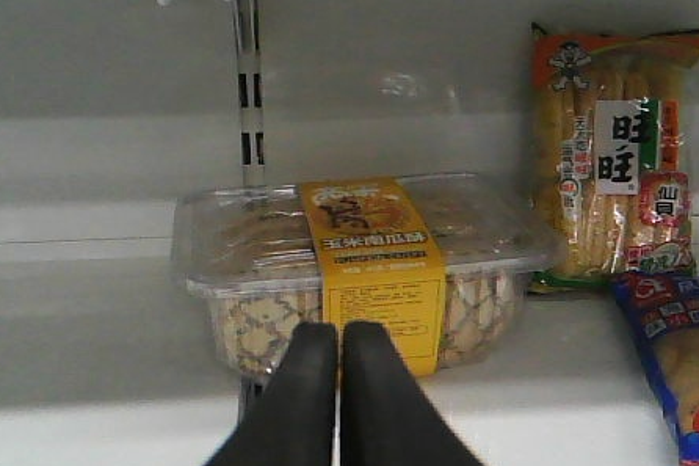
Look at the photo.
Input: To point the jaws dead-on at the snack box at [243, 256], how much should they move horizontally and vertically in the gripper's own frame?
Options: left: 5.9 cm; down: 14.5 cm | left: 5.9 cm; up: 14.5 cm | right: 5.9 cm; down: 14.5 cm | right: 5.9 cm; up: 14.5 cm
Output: left: 5.9 cm; down: 14.5 cm
